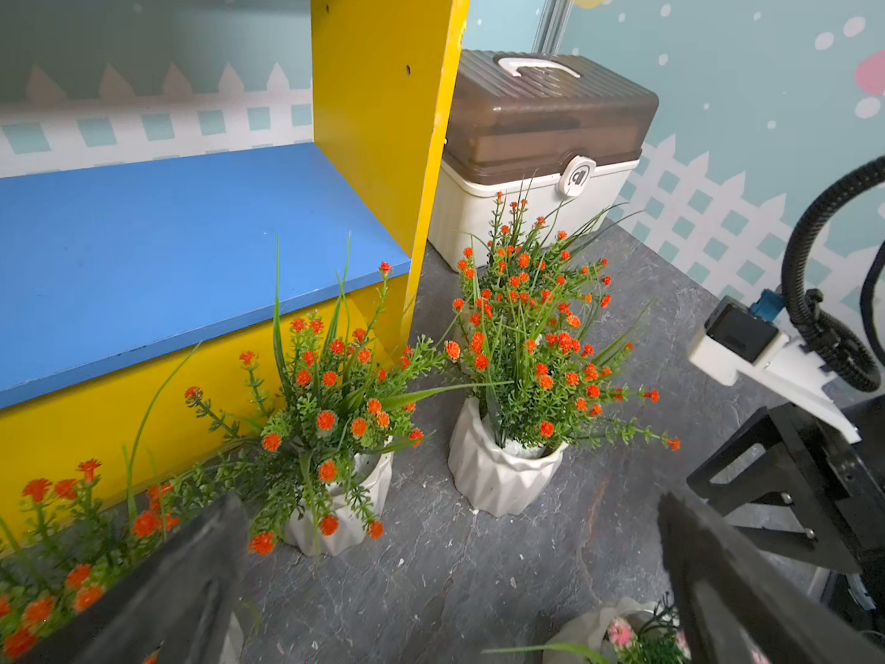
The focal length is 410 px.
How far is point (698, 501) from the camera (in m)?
0.08
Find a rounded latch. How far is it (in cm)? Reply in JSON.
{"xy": [580, 167], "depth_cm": 52.3}
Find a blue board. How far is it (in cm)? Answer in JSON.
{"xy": [36, 281], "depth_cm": 25.0}
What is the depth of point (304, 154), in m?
0.41
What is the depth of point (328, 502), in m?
0.20
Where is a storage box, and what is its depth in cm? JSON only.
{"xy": [548, 119], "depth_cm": 47.0}
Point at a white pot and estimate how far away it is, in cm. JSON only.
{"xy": [499, 479], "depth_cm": 31.2}
